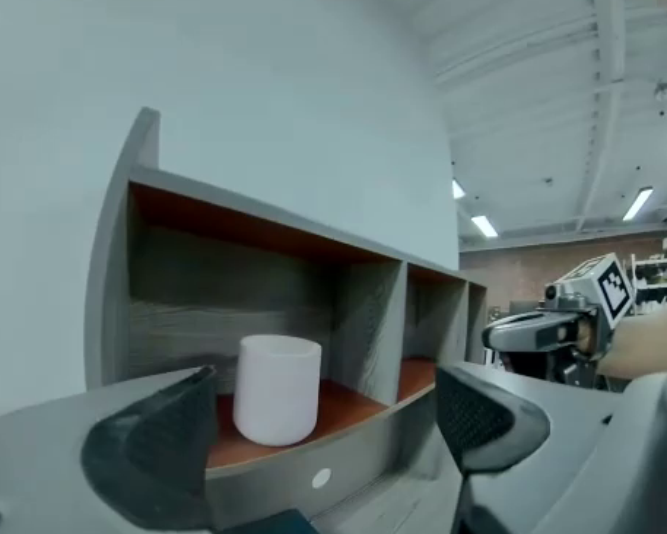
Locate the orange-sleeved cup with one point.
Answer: No orange-sleeved cup visible.
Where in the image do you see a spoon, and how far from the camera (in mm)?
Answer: Not found.
